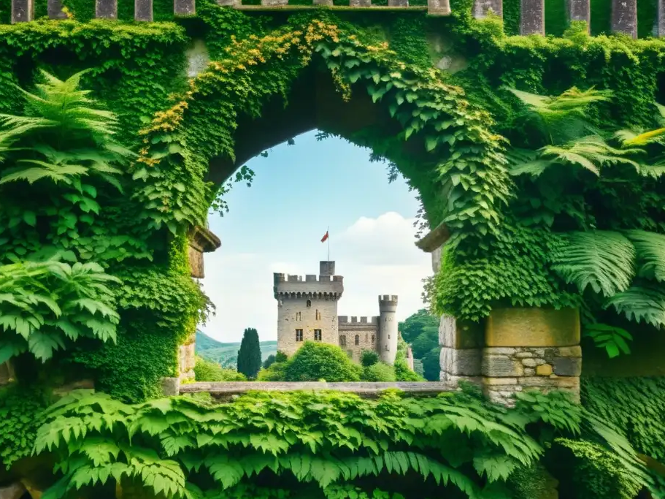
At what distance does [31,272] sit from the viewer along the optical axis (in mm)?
4643

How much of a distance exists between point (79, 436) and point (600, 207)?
6.31 metres

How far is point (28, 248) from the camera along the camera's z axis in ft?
17.6

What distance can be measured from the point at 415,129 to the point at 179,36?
309cm

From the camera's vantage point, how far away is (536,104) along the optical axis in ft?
18.3

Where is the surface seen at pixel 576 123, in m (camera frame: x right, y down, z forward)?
(2.80, -1.45, 5.76)

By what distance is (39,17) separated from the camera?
21.3 feet

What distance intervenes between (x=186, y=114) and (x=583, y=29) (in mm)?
5063

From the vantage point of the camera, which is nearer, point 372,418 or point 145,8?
point 372,418

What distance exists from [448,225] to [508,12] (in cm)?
312

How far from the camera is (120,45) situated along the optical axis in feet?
19.7

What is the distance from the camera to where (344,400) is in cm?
530

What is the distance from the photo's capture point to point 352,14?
6291mm

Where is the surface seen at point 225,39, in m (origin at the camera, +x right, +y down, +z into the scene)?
(-1.33, -2.61, 6.17)

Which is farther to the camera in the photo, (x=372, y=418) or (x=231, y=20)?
(x=231, y=20)

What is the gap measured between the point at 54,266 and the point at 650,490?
21.7 feet

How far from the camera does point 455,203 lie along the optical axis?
579 cm

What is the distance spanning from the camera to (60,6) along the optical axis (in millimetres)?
6283

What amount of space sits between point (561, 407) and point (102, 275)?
198 inches

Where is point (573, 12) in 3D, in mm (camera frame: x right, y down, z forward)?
(3077, -3029, 6451)
